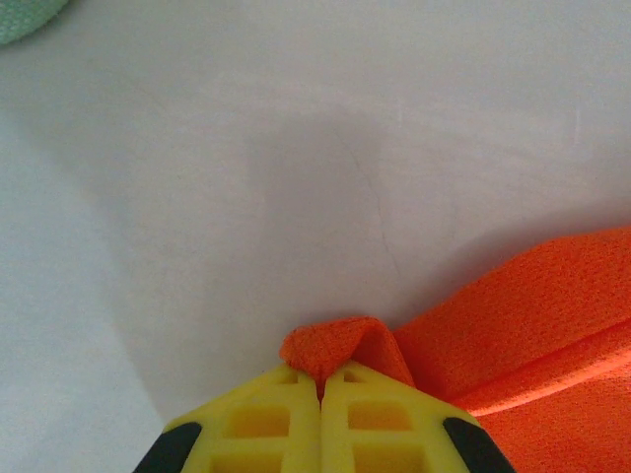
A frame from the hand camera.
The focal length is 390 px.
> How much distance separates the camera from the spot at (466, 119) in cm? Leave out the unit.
8.4
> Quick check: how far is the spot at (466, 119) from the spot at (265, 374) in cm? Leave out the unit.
7.0
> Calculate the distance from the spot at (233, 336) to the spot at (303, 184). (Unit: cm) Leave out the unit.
4.0
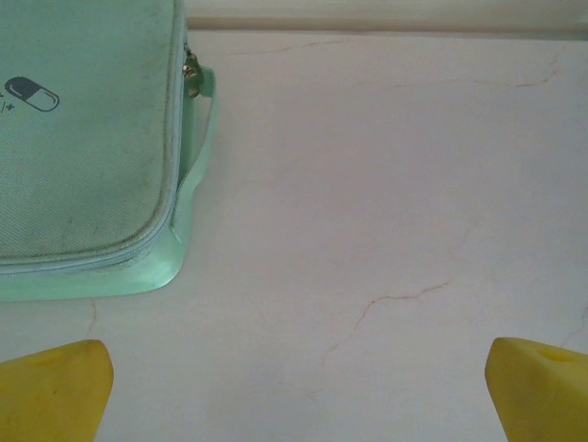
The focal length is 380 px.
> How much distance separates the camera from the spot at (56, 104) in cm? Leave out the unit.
25.6
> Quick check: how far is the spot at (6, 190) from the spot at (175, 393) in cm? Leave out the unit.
17.7
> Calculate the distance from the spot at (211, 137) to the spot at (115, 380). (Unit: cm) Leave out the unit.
20.1
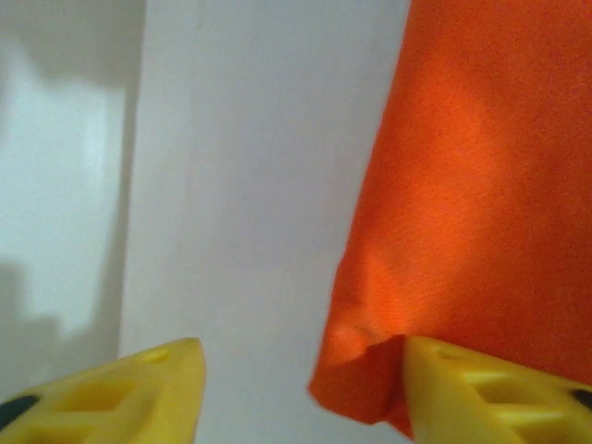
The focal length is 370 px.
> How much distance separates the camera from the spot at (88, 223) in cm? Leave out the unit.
27.1
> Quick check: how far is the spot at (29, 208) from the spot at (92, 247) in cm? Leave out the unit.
5.2
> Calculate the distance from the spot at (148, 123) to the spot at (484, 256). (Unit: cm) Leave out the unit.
21.8
